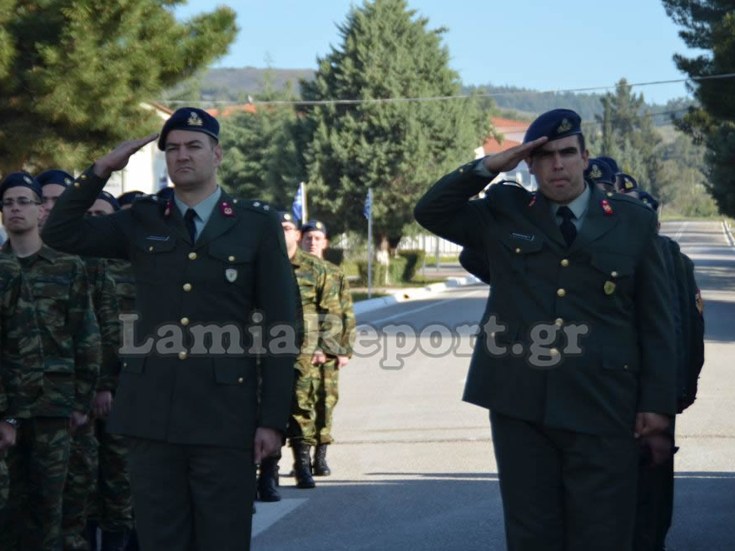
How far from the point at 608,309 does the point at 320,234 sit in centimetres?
1129

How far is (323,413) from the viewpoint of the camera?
18586mm

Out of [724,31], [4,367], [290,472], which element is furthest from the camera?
[724,31]

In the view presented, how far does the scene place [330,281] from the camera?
18.6 m

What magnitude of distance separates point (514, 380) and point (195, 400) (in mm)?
1205

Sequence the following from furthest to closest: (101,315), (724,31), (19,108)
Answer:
(724,31), (19,108), (101,315)

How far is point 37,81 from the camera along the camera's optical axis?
35.7 meters

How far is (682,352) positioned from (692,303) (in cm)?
73

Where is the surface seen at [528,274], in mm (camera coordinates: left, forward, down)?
(-610, 9060, -5)

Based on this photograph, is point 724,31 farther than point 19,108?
Yes

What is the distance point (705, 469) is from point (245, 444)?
10329 millimetres

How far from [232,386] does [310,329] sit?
359 inches

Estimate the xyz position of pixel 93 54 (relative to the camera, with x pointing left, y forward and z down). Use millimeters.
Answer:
(4101, 35883, -3309)

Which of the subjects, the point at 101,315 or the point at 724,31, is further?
the point at 724,31

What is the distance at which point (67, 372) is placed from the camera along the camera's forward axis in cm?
1270

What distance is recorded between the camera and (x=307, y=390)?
18.2 meters

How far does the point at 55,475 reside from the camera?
12.2 meters

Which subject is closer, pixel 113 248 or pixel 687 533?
pixel 113 248

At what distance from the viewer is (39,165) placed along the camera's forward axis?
38500mm

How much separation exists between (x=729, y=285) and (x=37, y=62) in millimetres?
46670

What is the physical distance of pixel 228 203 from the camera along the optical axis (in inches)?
371

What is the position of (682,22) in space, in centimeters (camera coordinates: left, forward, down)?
(-1028, 7840, -825)

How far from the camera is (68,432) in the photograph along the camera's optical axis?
12.6 metres
